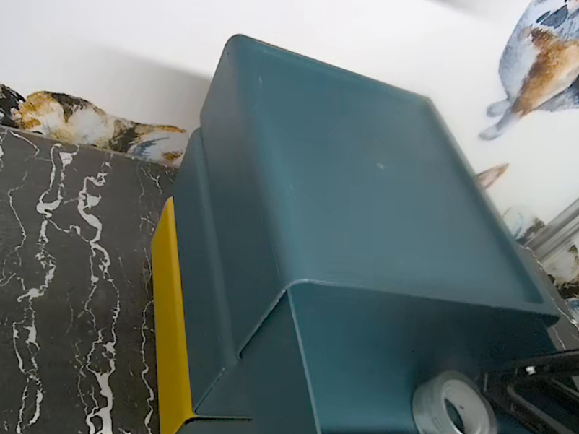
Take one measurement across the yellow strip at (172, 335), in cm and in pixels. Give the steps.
Real size ≈ 19.2 cm
Endpoints: (167, 201), (177, 430)
Size in the image = √((177 − 167)² + (430 − 201)²) = 229 px
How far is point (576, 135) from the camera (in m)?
0.674
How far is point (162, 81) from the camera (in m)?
0.539
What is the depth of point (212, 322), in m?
0.307
